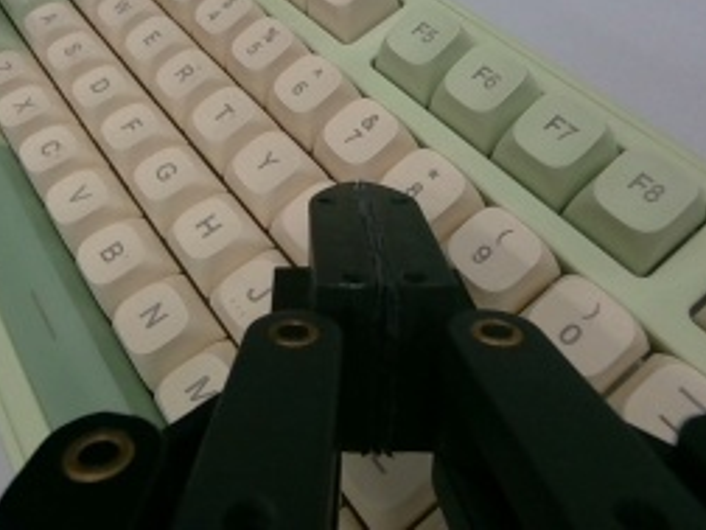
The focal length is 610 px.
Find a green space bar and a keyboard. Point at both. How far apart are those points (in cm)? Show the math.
Green space bar: at (79, 371), depth ≈ 11.6 cm
Keyboard: at (191, 65), depth ≈ 15.4 cm
Offset in the image plane ≈ 6.8 cm
Depth offset = 15.4 - 11.6 = 3.8 cm
Straight-line distance = sqrt(offset in the image plane^2 + depth offset^2) = sqrt(6.8^2 + 3.8^2) = 7.8 cm
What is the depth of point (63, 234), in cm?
13.6
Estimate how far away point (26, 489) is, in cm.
5.2
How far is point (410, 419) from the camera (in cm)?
7.6
